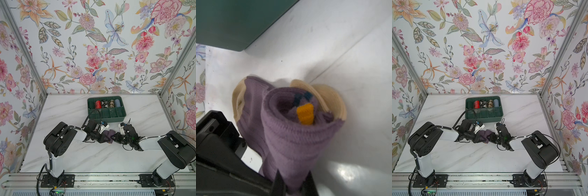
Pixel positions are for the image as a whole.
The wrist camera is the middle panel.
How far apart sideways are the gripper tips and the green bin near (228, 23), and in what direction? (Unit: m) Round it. It's 0.07 m left.
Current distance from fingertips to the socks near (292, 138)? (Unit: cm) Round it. Estimated at 5 cm.
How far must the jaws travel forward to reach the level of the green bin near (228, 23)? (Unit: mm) 88 mm from the fingertips.
